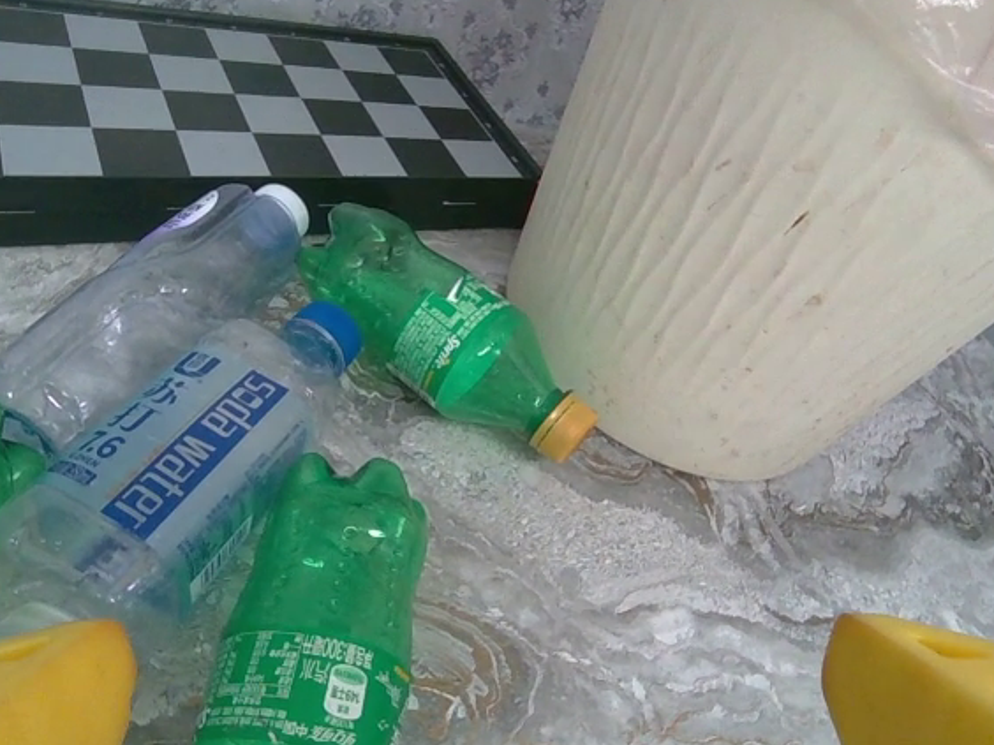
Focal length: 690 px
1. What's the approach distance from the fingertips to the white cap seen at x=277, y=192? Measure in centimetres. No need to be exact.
29
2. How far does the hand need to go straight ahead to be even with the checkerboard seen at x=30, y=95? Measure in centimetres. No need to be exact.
30
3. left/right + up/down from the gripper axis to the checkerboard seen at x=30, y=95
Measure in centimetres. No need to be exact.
22 left; 6 up
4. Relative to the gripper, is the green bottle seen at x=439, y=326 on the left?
yes
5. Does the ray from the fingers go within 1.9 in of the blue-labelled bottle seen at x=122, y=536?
no
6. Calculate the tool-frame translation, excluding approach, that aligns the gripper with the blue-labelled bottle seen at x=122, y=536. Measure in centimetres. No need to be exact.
10 left; 5 down
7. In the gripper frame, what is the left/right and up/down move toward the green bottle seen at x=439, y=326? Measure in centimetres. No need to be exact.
1 left; 3 down
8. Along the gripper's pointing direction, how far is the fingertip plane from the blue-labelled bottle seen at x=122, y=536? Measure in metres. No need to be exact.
0.09
